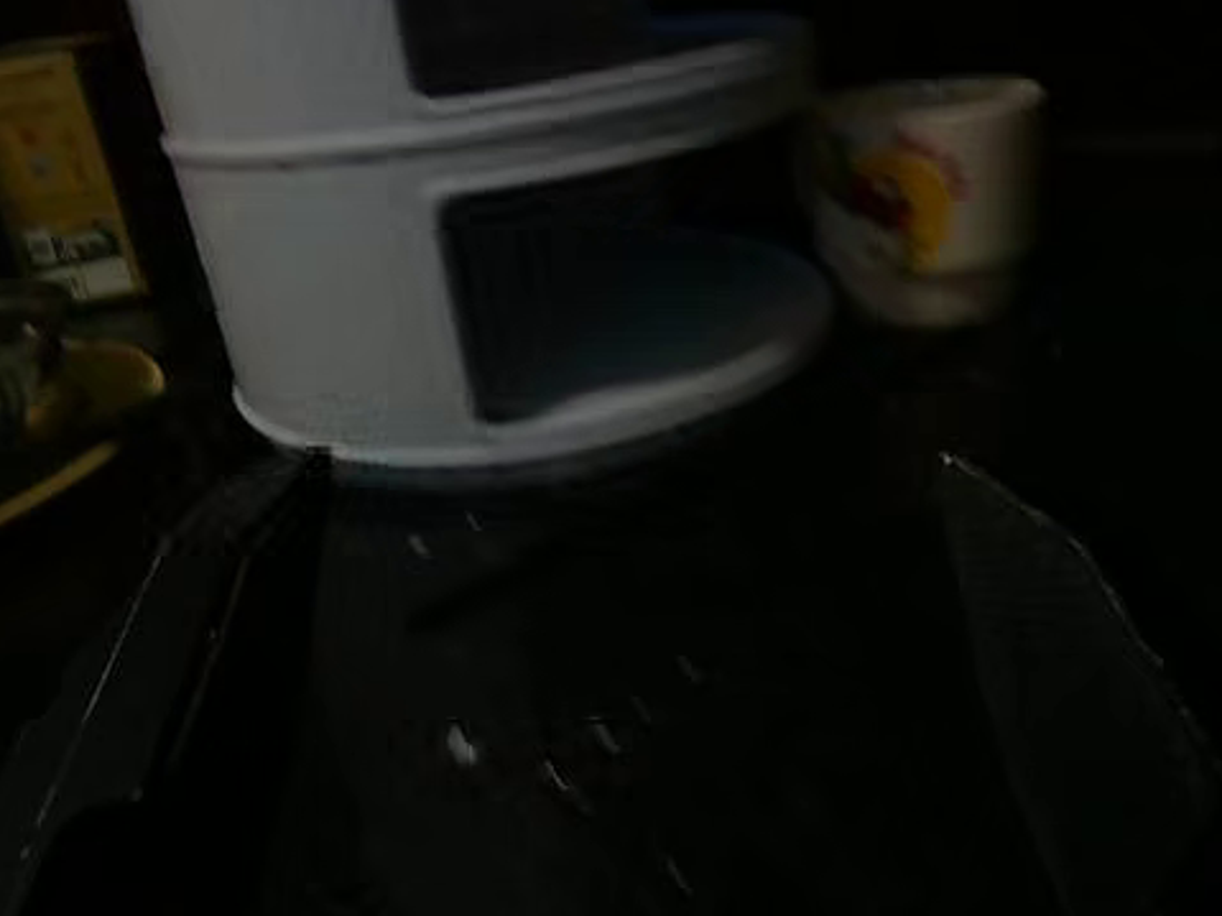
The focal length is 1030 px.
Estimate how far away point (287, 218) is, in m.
0.313
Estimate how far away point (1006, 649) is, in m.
0.094
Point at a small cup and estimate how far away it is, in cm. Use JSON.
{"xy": [922, 200], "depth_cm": 37.0}
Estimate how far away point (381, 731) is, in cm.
23.3
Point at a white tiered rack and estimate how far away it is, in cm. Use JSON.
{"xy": [478, 123], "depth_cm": 28.6}
